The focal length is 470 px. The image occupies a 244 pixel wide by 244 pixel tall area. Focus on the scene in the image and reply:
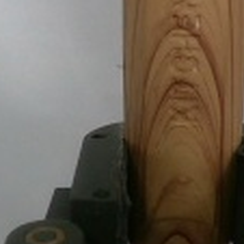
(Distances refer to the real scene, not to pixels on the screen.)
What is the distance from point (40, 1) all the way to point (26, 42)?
13mm

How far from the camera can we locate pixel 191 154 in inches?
3.36

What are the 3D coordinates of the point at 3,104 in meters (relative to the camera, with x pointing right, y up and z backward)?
(-0.036, 0.005, -0.146)

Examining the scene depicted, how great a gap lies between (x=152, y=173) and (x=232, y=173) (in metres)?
0.016

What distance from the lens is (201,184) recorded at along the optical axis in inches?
3.40

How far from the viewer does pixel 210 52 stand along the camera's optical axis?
83 mm

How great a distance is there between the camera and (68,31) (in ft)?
0.476

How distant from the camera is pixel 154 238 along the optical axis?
3.51 inches

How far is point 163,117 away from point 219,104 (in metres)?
0.010

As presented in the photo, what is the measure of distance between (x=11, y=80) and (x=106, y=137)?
5.9cm

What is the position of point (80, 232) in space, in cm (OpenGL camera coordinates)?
(-0.6, -1.7, -7.2)

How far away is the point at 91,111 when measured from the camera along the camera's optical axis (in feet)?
0.476

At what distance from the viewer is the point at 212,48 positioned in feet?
0.271

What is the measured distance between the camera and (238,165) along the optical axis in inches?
3.51

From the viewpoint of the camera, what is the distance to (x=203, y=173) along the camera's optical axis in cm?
8.6

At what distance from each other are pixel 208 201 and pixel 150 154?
0.56 inches

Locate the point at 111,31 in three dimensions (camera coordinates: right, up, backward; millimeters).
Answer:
(-3, 27, -144)

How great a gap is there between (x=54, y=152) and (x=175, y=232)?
0.067 meters
